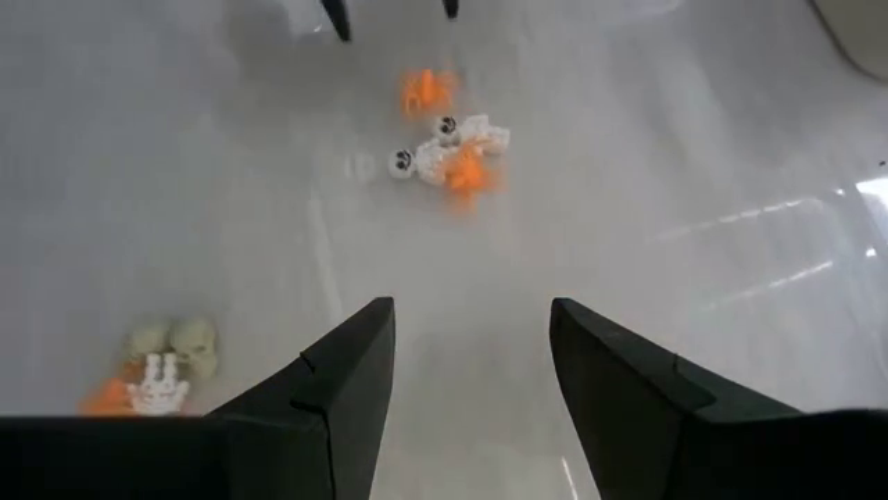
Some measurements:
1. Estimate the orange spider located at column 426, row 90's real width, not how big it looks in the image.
Looks like 2.4 centimetres.
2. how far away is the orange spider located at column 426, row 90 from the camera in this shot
The depth is 21.5 centimetres.
